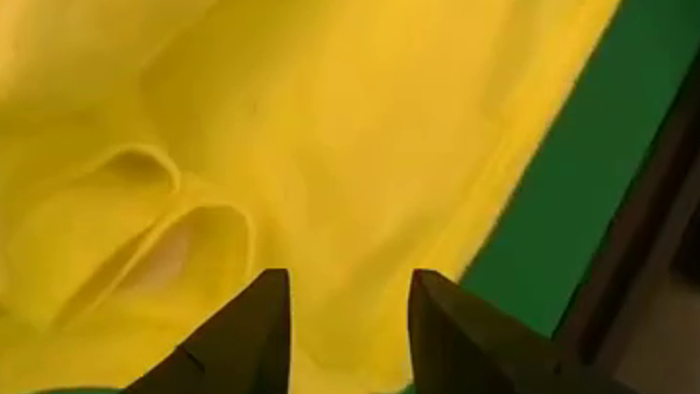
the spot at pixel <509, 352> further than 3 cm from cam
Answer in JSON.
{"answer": true}

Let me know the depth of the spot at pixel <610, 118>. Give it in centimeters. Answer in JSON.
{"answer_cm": 21.0}

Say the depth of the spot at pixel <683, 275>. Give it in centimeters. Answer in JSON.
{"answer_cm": 20.2}

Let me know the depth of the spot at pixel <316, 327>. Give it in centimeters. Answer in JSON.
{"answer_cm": 18.9}

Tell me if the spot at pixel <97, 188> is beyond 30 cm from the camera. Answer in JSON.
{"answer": false}

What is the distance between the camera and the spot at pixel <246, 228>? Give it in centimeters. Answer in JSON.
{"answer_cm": 19.0}

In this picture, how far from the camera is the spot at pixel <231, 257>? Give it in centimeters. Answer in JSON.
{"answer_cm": 18.9}

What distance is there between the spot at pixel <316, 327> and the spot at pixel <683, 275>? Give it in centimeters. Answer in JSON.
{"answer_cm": 11.2}

